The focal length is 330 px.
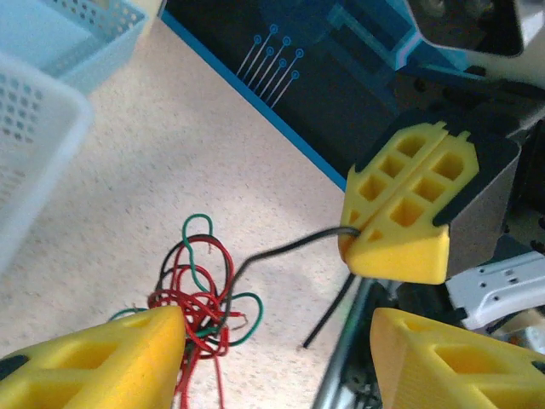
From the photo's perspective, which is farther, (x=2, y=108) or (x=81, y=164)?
(x=81, y=164)

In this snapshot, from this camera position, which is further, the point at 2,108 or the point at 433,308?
the point at 433,308

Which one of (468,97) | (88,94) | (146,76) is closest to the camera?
(468,97)

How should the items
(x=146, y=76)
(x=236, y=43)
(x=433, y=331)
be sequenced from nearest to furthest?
(x=433, y=331)
(x=146, y=76)
(x=236, y=43)

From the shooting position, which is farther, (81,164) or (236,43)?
(236,43)

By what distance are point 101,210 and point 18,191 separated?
0.081 m

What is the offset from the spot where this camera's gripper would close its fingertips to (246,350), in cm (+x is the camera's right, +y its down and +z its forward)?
(-3.1, 13.5, 28.9)

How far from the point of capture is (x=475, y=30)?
10.7 centimetres

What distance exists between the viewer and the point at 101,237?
14.46 inches

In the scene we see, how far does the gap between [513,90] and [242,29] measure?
0.682 metres

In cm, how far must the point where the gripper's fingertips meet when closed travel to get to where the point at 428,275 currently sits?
6.9

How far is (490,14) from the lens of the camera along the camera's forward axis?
0.101 m

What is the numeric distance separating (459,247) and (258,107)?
0.651 m

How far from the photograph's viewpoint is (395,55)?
0.596 meters

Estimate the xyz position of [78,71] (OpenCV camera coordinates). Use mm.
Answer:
(-223, -153, 378)

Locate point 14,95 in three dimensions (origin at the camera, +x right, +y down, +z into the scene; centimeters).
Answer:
(-25.2, -10.5, 31.9)

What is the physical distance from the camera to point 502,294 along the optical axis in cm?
36.4

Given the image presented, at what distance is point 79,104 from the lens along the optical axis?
0.321m

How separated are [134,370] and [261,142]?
601 mm

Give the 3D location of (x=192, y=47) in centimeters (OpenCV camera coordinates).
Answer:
(-17.8, -35.0, 73.5)

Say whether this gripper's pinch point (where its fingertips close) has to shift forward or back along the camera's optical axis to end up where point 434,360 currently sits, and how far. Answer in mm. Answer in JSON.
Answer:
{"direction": "back", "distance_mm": 30}

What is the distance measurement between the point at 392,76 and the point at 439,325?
2.055 feet

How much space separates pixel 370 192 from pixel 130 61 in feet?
1.870

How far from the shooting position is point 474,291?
378mm

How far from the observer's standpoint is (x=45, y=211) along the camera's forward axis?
35.0 cm

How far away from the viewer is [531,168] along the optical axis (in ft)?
0.434

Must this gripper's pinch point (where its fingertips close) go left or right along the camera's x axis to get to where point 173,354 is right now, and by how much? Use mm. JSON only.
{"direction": "left", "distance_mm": 27}
